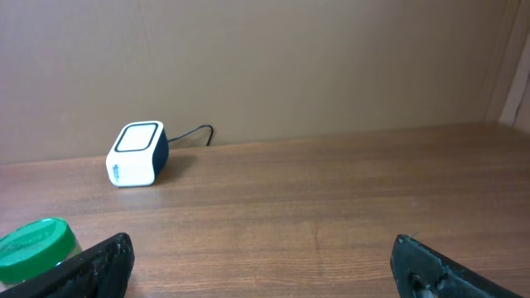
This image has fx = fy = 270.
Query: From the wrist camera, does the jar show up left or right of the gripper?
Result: Left.
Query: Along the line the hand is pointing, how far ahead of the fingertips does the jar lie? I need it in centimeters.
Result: ~12cm.
